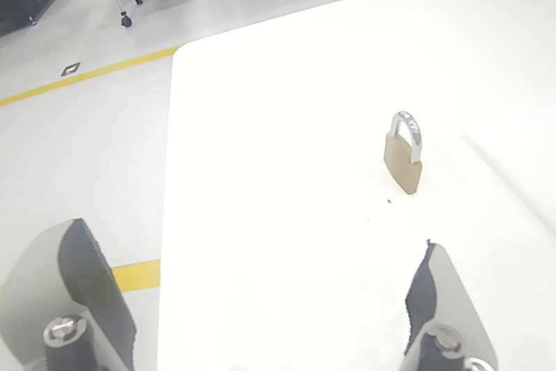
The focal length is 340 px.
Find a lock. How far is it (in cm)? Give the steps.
Position in the image: (405, 154)
Edge pixels: (401, 111), (403, 190)
Apparent size = √((403 - 401)² + (190 - 111)²) = 79 px
Actual size ≈ 6.4 cm
Depth = focal length × actual size / apparent size = 340 × 6.4 / 79 = 27.5 cm
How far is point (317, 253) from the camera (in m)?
0.27
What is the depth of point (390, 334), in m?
0.22
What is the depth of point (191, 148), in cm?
36.5
